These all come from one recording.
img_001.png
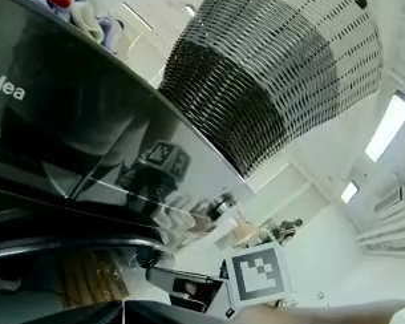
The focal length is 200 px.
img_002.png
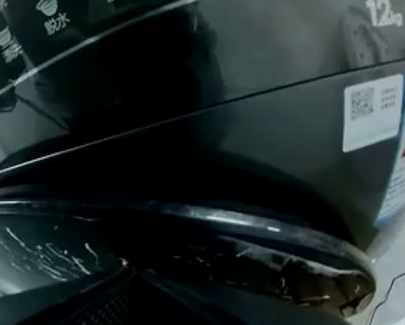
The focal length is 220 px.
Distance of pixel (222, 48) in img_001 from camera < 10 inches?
no
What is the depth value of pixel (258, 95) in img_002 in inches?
3.5 inches
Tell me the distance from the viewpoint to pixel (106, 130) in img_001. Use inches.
5.7 inches
